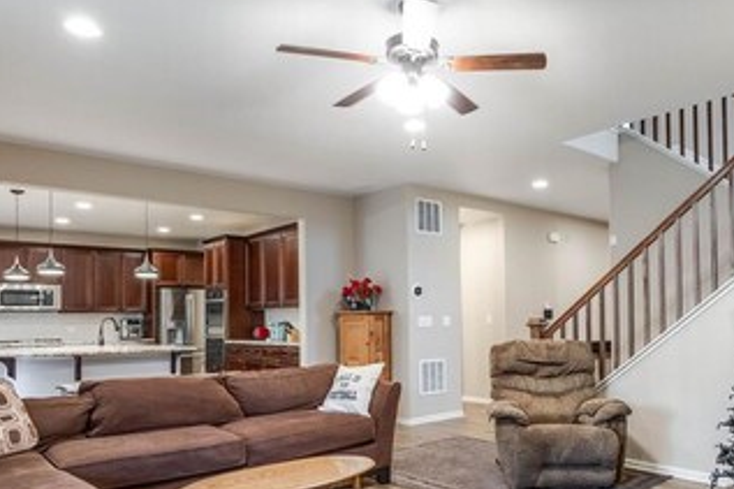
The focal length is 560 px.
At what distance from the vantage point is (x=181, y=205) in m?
6.03

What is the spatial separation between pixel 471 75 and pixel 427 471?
9.48 feet

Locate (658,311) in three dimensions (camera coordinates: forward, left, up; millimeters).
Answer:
(4568, -2592, -604)

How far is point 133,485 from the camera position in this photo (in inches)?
121

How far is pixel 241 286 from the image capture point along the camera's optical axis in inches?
329

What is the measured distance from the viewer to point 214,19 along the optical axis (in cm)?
315

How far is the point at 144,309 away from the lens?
9238 mm

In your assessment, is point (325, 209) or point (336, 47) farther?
point (325, 209)

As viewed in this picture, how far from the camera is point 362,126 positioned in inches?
181

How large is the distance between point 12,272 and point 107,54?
532 centimetres

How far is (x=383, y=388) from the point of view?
13.4 ft

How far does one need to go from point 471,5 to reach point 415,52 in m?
0.38

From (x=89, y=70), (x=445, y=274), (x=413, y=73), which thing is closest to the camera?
(x=413, y=73)

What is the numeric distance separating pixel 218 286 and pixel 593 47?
6533mm

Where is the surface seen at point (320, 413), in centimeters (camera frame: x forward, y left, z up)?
(399, 31, -125)

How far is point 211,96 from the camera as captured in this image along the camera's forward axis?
13.5ft

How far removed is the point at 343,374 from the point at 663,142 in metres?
3.67

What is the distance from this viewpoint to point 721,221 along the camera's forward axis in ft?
14.6

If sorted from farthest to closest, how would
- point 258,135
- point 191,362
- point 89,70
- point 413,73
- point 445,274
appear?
1. point 191,362
2. point 445,274
3. point 258,135
4. point 89,70
5. point 413,73

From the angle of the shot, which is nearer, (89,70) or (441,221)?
(89,70)

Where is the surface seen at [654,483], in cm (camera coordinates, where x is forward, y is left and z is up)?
(357, -207, -172)

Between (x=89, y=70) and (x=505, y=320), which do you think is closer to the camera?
(x=89, y=70)

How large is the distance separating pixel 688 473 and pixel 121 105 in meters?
4.84
